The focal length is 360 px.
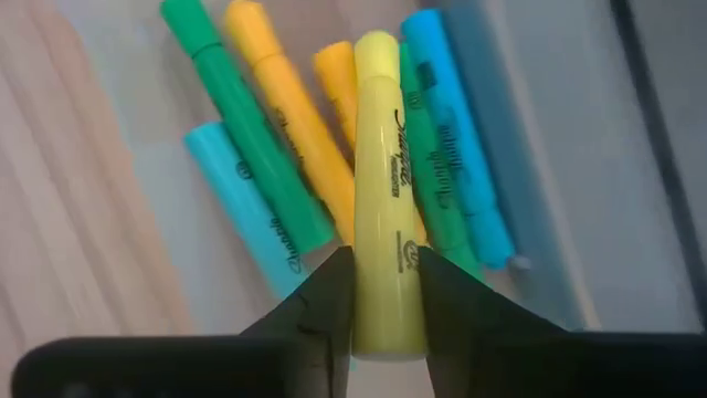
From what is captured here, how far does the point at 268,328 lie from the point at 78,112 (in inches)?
6.09

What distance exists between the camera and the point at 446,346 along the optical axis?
0.08m

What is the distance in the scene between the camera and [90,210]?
157mm

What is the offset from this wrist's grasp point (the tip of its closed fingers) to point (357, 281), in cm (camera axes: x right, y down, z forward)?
(-0.9, 0.2, -1.7)

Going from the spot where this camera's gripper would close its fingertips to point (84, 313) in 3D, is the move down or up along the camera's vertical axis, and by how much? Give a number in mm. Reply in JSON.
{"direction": "down", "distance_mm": 31}

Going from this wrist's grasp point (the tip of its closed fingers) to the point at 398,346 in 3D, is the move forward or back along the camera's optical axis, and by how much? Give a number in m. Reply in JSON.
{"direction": "back", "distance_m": 0.026}

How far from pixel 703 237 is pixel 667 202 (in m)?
0.03

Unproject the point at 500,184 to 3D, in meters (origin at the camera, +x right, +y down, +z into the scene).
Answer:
(0.069, -0.008, 0.165)

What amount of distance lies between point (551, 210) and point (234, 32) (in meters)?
0.16

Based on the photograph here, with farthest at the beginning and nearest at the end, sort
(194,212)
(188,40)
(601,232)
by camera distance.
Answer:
(601,232) > (194,212) > (188,40)

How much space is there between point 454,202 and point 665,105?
0.14m

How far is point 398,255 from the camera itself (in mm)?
94

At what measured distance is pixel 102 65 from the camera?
15.7 cm

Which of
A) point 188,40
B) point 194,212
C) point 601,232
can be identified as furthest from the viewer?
point 601,232

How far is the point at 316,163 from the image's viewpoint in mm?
144

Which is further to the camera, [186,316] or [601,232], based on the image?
[601,232]

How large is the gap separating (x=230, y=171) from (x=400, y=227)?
0.263 ft

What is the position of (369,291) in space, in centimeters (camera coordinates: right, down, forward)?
(0.5, 2.2, 8.9)

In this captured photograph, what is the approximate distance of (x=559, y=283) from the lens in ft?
0.51

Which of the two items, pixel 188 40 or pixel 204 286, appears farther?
pixel 204 286

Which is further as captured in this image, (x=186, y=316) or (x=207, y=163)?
(x=186, y=316)

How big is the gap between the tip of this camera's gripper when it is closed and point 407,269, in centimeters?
1.7

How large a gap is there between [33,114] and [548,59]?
9.60 inches

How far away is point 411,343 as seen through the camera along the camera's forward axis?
0.08 metres

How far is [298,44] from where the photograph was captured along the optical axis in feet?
0.55

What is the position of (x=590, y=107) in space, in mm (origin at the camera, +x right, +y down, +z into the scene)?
(128, -50, 189)

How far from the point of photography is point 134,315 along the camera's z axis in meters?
0.16
